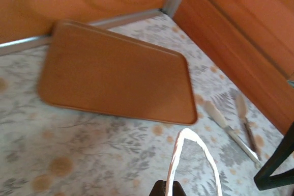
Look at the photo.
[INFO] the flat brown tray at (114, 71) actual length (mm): 386
